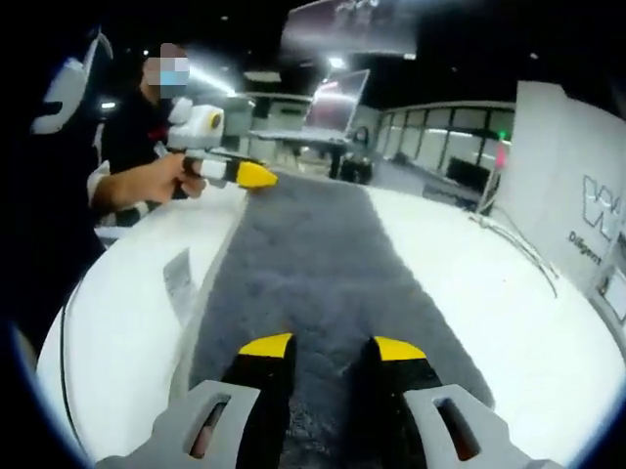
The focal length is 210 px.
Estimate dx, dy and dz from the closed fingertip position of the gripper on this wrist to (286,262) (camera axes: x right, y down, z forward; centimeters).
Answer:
(-4.4, -4.0, 4.5)

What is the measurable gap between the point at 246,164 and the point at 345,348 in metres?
0.22

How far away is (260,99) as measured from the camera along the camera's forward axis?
395.7cm

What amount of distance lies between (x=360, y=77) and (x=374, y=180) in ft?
8.02

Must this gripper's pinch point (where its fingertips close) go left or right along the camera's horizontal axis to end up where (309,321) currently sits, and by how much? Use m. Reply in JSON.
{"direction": "left", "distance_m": 0.021}

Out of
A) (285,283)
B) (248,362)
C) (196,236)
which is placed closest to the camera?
(248,362)

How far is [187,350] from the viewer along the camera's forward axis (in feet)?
0.33

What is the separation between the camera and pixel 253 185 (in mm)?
239

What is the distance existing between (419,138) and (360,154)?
2664 millimetres

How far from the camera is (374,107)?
5218mm

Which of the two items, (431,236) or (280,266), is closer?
(280,266)

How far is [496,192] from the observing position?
1.85 metres

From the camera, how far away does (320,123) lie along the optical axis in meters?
0.67

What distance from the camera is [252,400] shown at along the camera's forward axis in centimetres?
5.3

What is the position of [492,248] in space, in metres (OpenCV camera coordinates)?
(0.408, 0.012, 0.388)

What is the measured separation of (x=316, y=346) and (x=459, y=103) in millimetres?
4862

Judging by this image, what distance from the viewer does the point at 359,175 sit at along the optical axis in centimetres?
306.7

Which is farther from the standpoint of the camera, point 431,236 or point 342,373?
point 431,236

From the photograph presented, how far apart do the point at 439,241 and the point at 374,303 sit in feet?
0.90

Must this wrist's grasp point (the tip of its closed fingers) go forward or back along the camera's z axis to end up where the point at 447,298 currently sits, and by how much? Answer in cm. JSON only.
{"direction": "forward", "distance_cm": 7.3}

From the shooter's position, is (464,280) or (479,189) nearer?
(464,280)

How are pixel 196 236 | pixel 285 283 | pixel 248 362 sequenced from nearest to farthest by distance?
pixel 248 362 → pixel 285 283 → pixel 196 236

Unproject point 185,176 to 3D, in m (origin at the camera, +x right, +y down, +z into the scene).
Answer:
(-0.196, -0.095, 0.232)

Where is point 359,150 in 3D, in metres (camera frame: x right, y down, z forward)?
(0.550, -1.501, 3.098)

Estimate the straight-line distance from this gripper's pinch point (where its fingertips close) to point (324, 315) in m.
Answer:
0.01

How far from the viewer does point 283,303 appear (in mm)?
133

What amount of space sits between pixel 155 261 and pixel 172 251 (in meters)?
0.03
